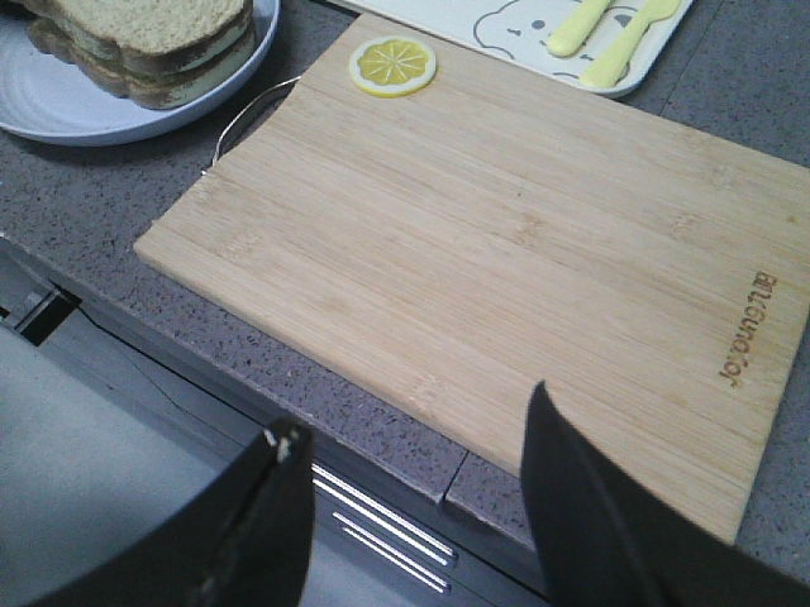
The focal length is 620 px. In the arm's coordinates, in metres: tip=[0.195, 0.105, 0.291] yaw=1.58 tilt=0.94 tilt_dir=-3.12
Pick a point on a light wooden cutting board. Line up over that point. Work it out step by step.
Light wooden cutting board: pixel (465, 240)
Spot straight below the gripper: (429, 593)
Error right in the image ≈ 0.027 m
Error up in the image ≈ 0.174 m
Image right, in the arm's axes = (cos(yaw), sin(yaw)) = (cos(1.58), sin(1.58)) = (-0.009, 1.000)
Image up, in the arm's axes = (-sin(yaw), cos(yaw)) = (-1.000, -0.009)
Move = error right × image right + error up × image up = 0.027 × (-0.009, 1.000) + 0.174 × (-1.000, -0.009) = (-0.174, 0.025) m
Goal = tip + move = (0.195, 0.105) + (-0.174, 0.025) = (0.021, 0.130) m
Distance to move = √((-0.174)² + 0.025²) = 0.176 m
Lined up before moving (within 0.02 m)? 0.176 ≥ 0.02, so no
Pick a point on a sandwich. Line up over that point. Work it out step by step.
Sandwich: pixel (158, 53)
Spot straight below the gripper: (429, 593)
Error right in the image ≈ -0.153 m
Error up in the image ≈ 0.295 m
Image right, in the arm's axes = (cos(yaw), sin(yaw)) = (cos(1.58), sin(1.58)) = (-0.009, 1.000)
Image up, in the arm's axes = (-sin(yaw), cos(yaw)) = (-1.000, -0.009)
Move = error right × image right + error up × image up = -0.153 × (-0.009, 1.000) + 0.295 × (-1.000, -0.009) = (-0.294, -0.156) m
Goal = tip + move = (0.195, 0.105) + (-0.294, -0.156) = (-0.099, -0.051) m
Distance to move = √((-0.294)² + (-0.156)²) = 0.333 m
Lined up before moving (within 0.02 m)? 0.333 ≥ 0.02, so no
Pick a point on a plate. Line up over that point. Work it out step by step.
Plate: pixel (52, 104)
Spot straight below the gripper: (429, 593)
Error right in the image ≈ -0.247 m
Error up in the image ≈ 0.310 m
Image right, in the arm's axes = (cos(yaw), sin(yaw)) = (cos(1.58), sin(1.58)) = (-0.009, 1.000)
Image up, in the arm's axes = (-sin(yaw), cos(yaw)) = (-1.000, -0.009)
Move = error right × image right + error up × image up = -0.247 × (-0.009, 1.000) + 0.310 × (-1.000, -0.009) = (-0.308, -0.250) m
Goal = tip + move = (0.195, 0.105) + (-0.308, -0.250) = (-0.113, -0.145) m
Distance to move = √((-0.308)² + (-0.250)²) = 0.397 m
Lined up before moving (within 0.02 m)? 0.397 ≥ 0.02, so no
